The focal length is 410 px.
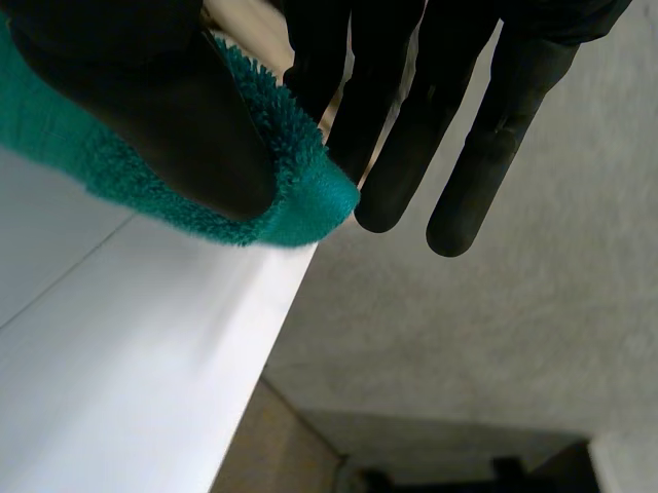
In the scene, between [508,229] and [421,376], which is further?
[421,376]

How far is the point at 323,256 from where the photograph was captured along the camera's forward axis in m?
0.91

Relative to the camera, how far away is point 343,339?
1064mm

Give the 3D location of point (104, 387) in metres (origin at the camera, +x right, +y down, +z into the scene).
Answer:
(-0.099, 0.065, 0.180)

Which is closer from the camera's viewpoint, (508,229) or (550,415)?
(508,229)

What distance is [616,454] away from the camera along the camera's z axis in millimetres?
1048

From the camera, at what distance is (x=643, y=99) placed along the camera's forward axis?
57.6 cm

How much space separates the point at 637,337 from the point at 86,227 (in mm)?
996

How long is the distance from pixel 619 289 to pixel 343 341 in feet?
2.03

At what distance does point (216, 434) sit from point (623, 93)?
685 mm

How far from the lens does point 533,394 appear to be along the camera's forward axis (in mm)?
995

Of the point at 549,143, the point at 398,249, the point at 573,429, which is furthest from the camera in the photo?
the point at 573,429

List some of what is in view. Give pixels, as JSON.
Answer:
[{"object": "green towel", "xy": [299, 196]}]

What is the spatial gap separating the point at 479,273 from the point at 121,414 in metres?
0.76

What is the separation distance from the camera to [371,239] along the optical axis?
2.775 feet

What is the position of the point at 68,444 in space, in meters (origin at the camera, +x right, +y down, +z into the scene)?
(-0.104, 0.082, 0.162)

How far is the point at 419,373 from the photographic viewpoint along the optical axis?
106.2 cm

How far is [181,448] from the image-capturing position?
0.20 metres
